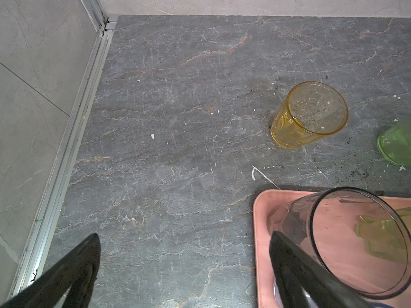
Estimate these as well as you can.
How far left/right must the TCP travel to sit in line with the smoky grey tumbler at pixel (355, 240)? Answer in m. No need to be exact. 0.20 m right
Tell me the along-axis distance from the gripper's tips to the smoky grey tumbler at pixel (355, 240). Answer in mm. ~71 mm
